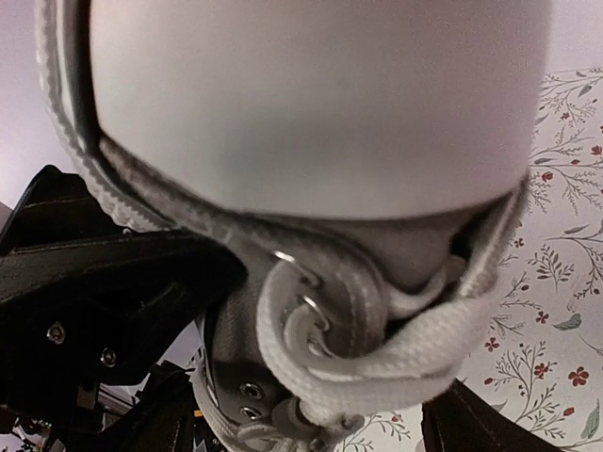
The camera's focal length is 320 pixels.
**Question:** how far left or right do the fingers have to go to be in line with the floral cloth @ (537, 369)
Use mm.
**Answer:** It comes to 198 millimetres to the right.

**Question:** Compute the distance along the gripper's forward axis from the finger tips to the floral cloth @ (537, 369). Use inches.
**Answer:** Around 2.7 inches to go.

